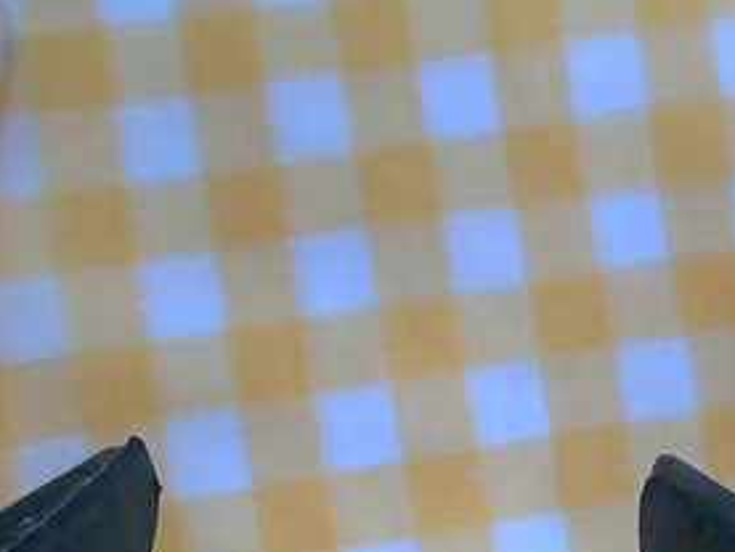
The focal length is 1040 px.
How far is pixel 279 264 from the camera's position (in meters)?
0.35

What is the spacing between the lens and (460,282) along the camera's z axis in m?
0.35

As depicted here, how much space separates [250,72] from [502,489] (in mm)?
161

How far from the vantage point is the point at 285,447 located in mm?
340

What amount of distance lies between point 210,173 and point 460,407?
0.369 ft

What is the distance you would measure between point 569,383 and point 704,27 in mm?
130

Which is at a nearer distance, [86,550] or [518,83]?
[86,550]

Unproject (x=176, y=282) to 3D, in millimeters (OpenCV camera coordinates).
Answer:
(-62, 3, 343)

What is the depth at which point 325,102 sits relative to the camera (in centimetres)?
35.1

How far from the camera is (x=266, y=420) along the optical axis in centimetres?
34.1

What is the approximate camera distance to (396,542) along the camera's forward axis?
0.34 m

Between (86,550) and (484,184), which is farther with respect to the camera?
(484,184)

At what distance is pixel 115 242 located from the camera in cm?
34.3

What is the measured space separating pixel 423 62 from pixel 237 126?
0.07m

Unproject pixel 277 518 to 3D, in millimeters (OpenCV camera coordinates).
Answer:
(-29, 80, 338)

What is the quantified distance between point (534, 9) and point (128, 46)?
0.14m

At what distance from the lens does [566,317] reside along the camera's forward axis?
1.141ft

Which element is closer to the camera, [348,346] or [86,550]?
[86,550]

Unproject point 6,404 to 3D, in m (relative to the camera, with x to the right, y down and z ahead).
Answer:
(-0.116, 0.042, 0.336)

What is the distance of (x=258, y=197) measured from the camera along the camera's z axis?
0.35 meters

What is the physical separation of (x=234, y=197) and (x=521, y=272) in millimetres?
98
